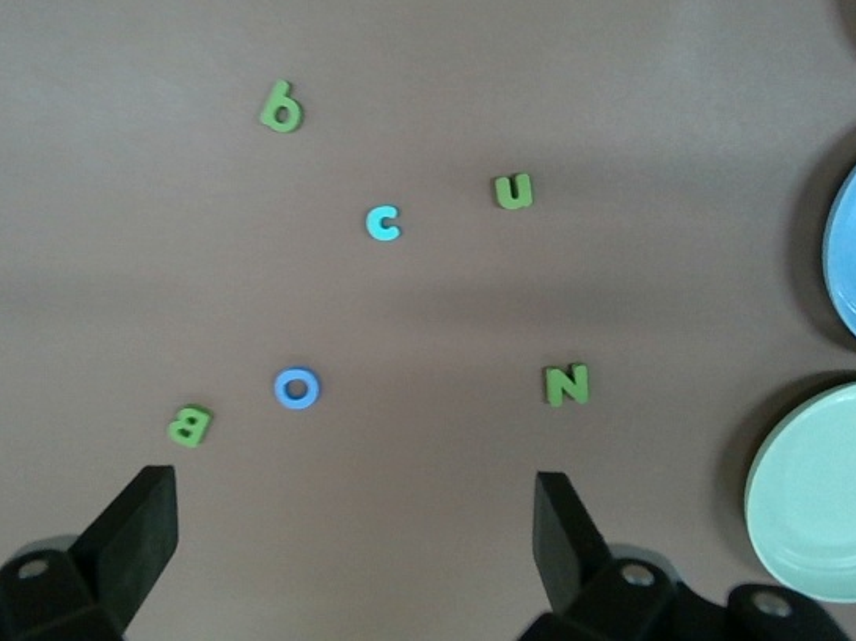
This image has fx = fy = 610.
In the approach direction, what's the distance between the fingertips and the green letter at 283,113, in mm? Still 273 mm.
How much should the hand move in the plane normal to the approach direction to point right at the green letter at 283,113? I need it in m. Move the gripper 0.067 m left and 0.148 m up.
